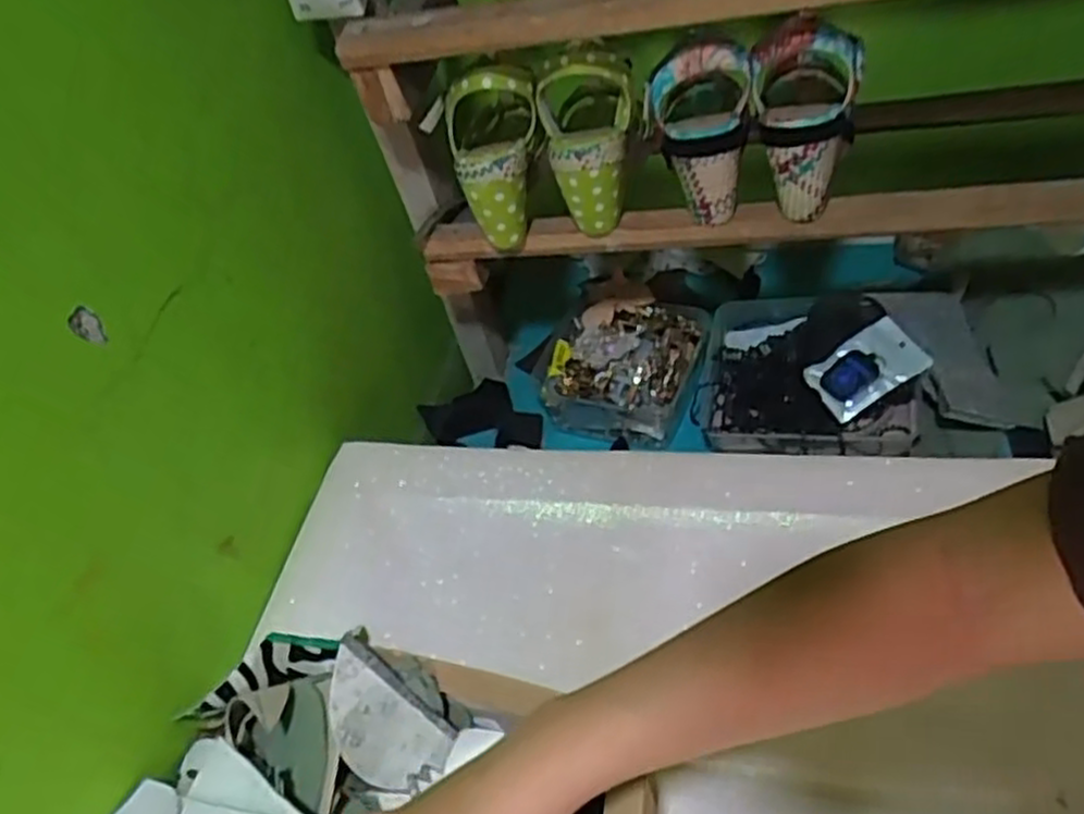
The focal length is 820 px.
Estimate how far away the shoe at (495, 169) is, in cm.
70.2
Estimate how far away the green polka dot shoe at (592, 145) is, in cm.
68.9
